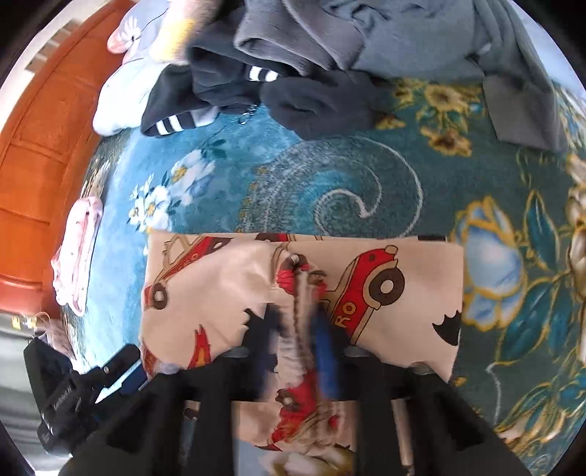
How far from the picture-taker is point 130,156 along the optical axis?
1.199 ft

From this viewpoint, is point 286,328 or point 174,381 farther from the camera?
point 286,328

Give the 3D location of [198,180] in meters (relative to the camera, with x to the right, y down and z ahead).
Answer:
(-0.106, -0.080, 0.232)

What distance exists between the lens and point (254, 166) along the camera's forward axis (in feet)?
0.65

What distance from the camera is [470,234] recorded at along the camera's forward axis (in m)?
0.11

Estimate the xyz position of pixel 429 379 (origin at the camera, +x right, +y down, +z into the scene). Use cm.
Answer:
(5.1, 4.8, 6.2)

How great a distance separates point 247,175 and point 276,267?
0.10m

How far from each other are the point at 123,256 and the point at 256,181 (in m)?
0.24

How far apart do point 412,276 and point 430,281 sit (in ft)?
0.04

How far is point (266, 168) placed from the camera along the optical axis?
0.630 ft

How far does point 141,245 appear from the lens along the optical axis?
0.800ft

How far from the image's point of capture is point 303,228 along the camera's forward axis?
0.17m

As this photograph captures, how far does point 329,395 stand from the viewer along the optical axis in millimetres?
68

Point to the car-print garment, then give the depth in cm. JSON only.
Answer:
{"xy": [234, 293], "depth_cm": 15.5}

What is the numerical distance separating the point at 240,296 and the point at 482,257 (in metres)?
0.17

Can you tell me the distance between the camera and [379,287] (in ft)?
0.39

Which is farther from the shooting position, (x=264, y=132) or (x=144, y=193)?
(x=144, y=193)

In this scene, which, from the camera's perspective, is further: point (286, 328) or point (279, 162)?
point (279, 162)
